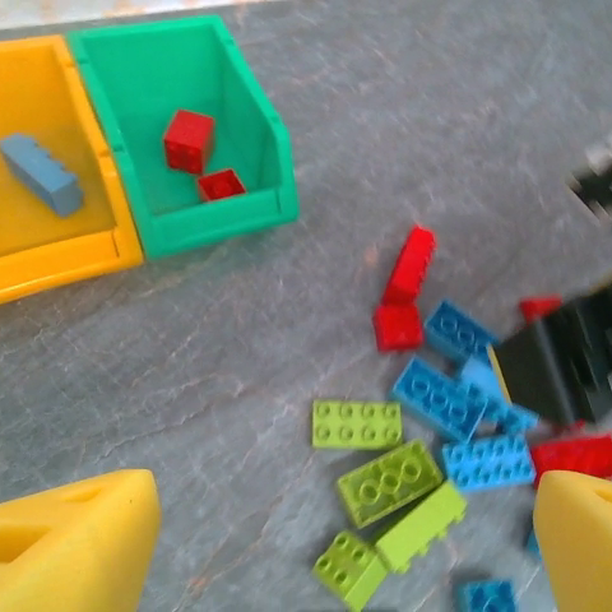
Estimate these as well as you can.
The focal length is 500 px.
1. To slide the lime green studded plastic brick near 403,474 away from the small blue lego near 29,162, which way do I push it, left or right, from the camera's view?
right
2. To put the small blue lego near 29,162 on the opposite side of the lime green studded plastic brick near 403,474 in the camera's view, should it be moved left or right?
right
